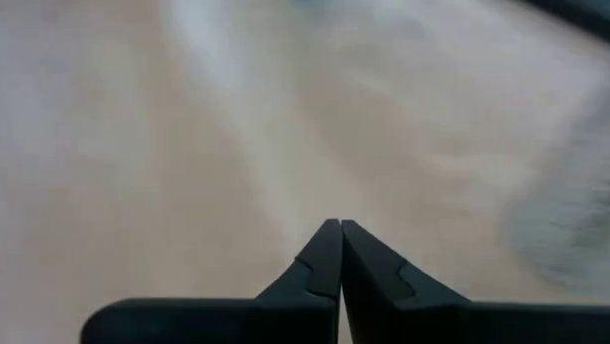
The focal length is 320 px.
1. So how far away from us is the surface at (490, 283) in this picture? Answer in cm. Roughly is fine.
14
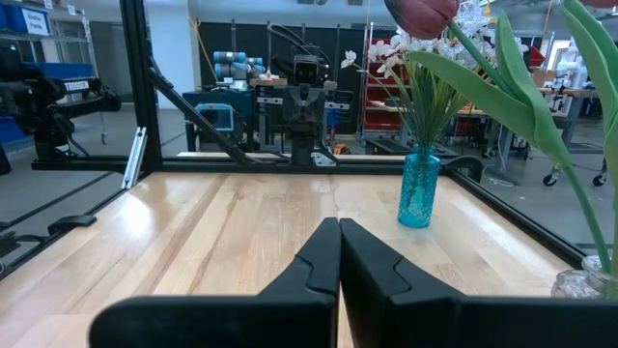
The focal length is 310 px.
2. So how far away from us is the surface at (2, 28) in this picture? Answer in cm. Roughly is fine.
294
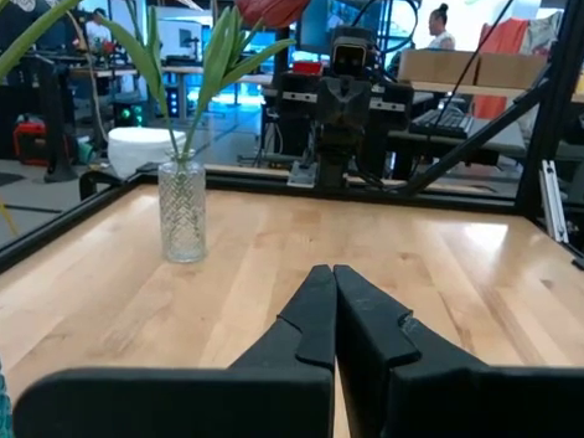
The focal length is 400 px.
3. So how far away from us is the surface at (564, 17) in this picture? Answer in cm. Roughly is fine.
64
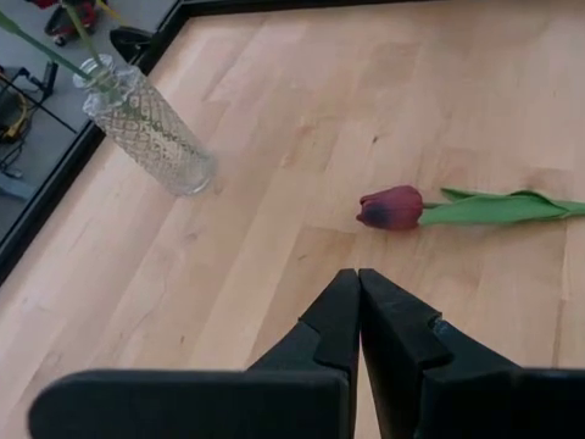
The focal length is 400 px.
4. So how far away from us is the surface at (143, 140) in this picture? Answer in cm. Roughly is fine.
34
